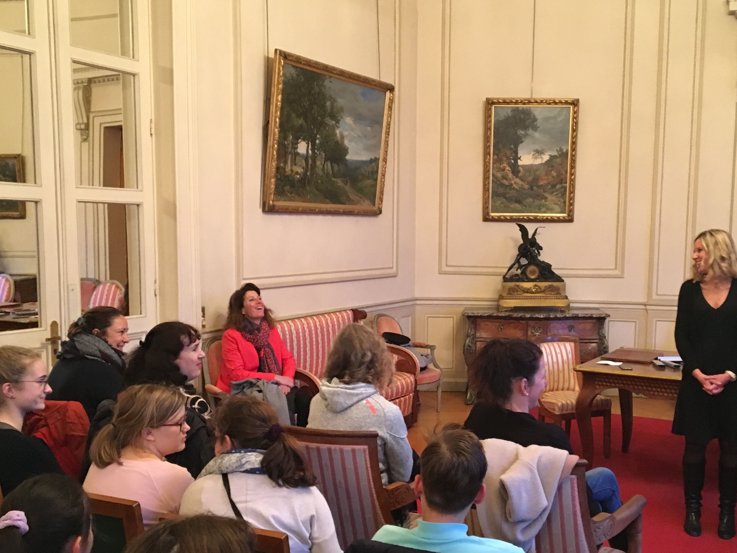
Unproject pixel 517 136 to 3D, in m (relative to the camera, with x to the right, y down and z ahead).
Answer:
(1.41, -1.33, 7.80)

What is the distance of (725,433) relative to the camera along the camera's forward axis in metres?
3.98

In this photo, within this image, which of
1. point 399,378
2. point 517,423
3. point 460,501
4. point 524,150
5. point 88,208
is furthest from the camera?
point 524,150

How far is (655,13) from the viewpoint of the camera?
24.4 ft

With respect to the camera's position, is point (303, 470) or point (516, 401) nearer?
point (303, 470)

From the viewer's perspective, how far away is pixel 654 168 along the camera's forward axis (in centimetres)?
752

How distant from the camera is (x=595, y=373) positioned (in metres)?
4.97

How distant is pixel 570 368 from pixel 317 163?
101 inches

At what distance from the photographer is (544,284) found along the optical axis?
24.7 ft

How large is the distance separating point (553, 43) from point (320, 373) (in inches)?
151

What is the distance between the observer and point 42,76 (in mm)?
4609

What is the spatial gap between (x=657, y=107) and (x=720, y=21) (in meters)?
0.88

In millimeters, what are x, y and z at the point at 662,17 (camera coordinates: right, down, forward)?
(2654, -2344, 7411)

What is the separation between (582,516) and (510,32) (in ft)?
20.1

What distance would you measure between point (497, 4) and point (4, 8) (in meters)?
4.69

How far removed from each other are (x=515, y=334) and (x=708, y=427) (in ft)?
11.0

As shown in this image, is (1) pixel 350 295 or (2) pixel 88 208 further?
(1) pixel 350 295

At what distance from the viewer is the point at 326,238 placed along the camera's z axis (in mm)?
6847

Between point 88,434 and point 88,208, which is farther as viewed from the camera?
point 88,208

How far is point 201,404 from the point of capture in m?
3.64

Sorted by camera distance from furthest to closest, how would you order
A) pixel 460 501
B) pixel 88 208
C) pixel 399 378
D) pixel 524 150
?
pixel 524 150, pixel 399 378, pixel 88 208, pixel 460 501

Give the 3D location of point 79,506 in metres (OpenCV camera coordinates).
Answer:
(-0.60, 0.48, 1.75)

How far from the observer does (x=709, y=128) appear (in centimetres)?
729
